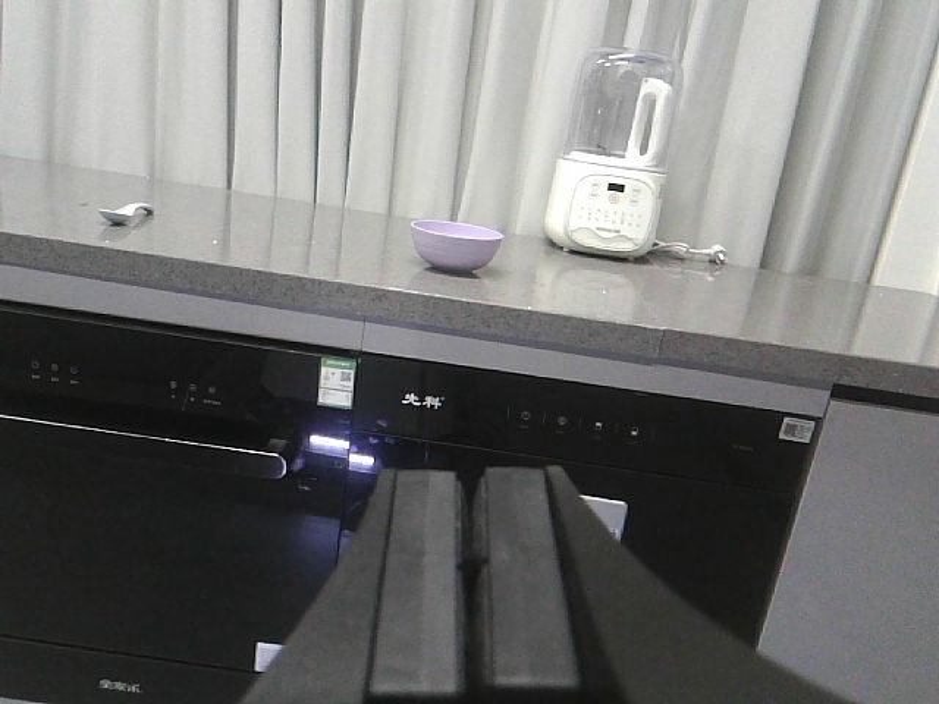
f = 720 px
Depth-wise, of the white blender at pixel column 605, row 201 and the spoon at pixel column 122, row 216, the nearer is the spoon.
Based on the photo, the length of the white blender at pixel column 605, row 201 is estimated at 14 inches.
